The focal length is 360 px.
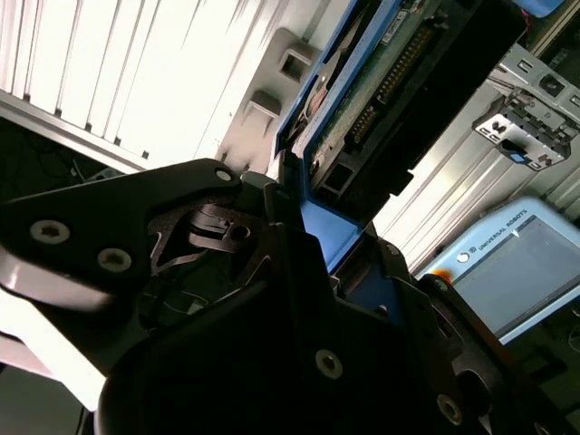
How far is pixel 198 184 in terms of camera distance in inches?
3.89

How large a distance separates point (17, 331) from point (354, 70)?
13.3 cm

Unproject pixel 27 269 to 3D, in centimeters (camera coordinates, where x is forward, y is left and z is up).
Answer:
(6.2, 4.5, -0.9)

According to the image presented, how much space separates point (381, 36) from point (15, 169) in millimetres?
1719

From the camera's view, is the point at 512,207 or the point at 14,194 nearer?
the point at 512,207

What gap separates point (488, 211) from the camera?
507 mm

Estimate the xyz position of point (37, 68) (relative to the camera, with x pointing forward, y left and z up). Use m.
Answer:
(0.437, 0.310, 0.182)

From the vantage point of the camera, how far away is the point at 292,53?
378 mm

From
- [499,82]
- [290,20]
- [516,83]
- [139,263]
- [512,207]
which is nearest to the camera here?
[139,263]

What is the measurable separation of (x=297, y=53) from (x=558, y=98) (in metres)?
0.238

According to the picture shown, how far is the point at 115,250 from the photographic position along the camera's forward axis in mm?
70

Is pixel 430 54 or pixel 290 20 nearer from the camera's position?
pixel 430 54

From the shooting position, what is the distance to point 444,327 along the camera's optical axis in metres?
0.112

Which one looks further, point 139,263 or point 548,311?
point 548,311

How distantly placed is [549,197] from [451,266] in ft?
0.550

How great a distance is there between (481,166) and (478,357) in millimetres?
452

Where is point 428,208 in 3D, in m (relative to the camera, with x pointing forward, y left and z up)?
(0.525, -0.204, 0.010)

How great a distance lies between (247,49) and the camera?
16.49 inches

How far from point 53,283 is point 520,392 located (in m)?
0.111

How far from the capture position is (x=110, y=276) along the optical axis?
0.213 ft

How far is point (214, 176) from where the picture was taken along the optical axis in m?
0.105

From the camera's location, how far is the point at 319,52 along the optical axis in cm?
41.0

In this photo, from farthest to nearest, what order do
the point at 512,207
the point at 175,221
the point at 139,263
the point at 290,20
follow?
the point at 512,207, the point at 290,20, the point at 175,221, the point at 139,263
